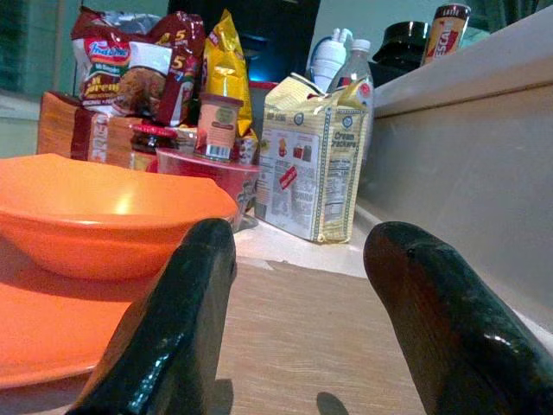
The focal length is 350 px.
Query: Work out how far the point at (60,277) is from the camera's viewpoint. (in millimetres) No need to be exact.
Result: 209
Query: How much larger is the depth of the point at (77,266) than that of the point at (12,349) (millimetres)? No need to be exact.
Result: 44
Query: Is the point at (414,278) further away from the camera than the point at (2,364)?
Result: No.
